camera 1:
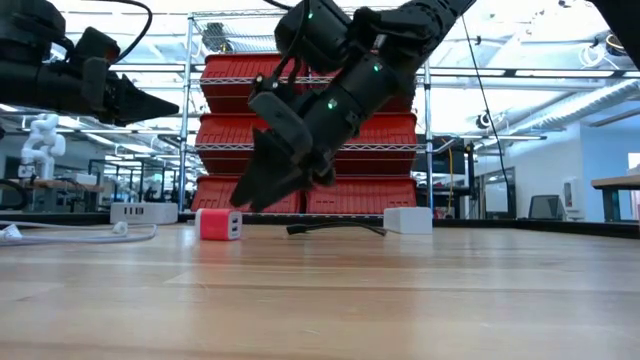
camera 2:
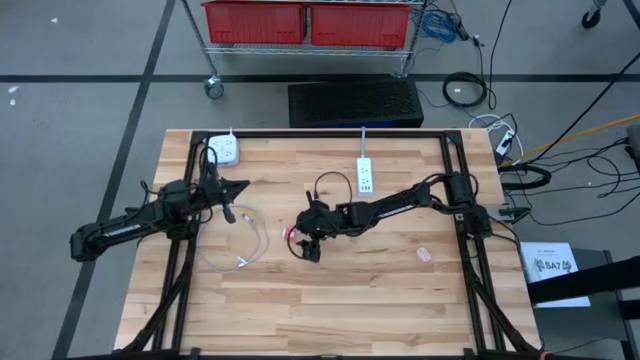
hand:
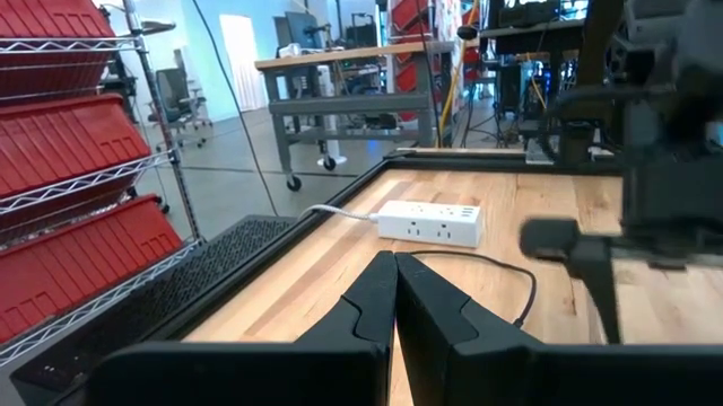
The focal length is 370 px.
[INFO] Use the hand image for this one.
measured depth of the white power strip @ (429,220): 465 mm
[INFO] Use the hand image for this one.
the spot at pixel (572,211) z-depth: 520 mm
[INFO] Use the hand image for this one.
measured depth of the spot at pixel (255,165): 3395 mm
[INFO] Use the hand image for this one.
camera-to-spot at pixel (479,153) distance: 777 mm
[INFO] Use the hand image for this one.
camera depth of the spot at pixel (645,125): 260 mm
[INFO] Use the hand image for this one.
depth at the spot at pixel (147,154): 1134 mm
